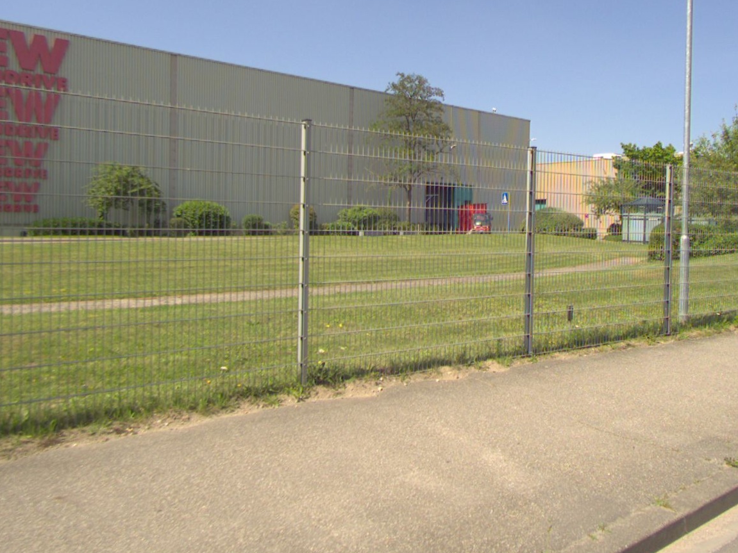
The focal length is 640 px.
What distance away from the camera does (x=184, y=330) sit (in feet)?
21.7

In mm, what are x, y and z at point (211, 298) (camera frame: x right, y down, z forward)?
(-2356, 314, 9806)

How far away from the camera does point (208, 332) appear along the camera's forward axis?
6.59 m

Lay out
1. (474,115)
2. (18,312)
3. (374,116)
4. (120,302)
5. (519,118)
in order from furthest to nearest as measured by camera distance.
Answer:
1. (519,118)
2. (474,115)
3. (374,116)
4. (120,302)
5. (18,312)

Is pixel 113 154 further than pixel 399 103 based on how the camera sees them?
No

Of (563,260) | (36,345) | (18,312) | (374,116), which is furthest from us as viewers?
(374,116)

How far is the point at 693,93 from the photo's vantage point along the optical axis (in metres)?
7.91

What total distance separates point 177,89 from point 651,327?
42.3 meters

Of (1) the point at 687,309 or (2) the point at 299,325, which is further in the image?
(1) the point at 687,309

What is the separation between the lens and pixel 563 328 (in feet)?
24.1

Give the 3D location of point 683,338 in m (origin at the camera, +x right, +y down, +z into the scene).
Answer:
(3.78, 0.72, 7.46)

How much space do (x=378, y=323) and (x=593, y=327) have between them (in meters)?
2.47

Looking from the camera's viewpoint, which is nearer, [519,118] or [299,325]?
[299,325]

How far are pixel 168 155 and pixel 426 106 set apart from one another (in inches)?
771

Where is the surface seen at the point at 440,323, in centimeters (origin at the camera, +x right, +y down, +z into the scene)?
(86, 54, 753)

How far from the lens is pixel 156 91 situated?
1708 inches

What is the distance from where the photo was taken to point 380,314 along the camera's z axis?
25.9 ft

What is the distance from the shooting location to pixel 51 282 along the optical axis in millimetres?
11570

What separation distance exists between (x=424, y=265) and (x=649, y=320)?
9.33 metres

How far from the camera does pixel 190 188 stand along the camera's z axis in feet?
149

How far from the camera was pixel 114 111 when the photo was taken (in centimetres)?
4199

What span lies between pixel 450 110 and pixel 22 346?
57.5m

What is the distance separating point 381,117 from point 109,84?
73.2 ft
